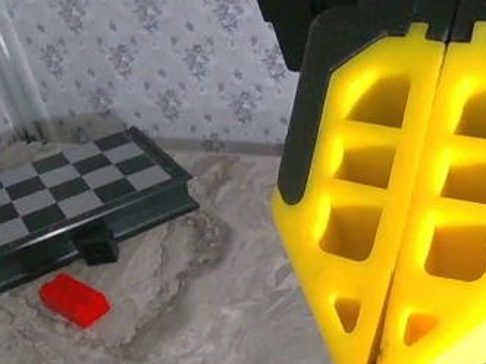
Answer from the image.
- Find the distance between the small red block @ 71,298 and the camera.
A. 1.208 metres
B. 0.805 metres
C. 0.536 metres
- C
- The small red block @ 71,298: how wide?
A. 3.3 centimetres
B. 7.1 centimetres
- A
